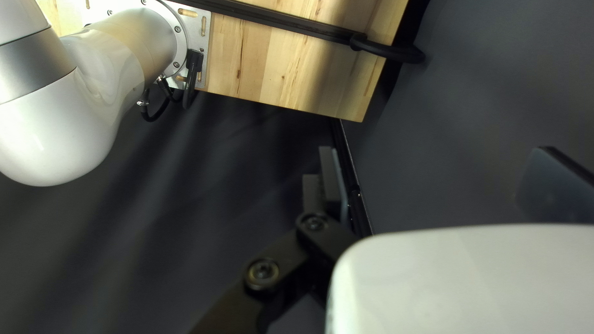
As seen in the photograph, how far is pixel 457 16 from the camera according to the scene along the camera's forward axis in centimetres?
51.4

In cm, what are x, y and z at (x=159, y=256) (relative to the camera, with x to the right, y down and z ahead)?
(-26.9, 18.2, 65.4)

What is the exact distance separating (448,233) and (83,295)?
68.1cm

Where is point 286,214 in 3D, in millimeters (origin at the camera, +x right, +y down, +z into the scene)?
(-20, 116, 782)

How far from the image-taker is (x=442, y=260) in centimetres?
7.1

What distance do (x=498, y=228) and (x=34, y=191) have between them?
883mm

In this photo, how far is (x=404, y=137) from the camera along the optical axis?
0.676 metres

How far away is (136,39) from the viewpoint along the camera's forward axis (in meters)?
0.386

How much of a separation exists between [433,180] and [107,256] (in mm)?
626

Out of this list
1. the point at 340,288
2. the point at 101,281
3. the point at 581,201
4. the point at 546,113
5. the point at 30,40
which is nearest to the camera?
the point at 340,288

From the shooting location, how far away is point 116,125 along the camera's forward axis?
1.039ft

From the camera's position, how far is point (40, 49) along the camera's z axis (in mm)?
249

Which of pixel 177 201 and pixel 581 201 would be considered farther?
pixel 177 201

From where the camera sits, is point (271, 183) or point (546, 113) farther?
point (271, 183)

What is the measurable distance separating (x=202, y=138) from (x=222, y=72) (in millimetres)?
413

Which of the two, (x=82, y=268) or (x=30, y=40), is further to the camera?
(x=82, y=268)

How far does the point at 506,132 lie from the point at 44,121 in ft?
1.602

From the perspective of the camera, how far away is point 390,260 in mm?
71

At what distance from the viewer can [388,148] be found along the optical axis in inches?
29.61

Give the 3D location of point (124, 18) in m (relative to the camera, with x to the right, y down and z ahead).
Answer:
(-0.208, -0.180, 0.401)

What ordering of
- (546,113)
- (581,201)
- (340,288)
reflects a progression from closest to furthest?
1. (340,288)
2. (581,201)
3. (546,113)

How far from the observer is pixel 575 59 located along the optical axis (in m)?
0.328

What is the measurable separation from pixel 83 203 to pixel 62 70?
55.0cm
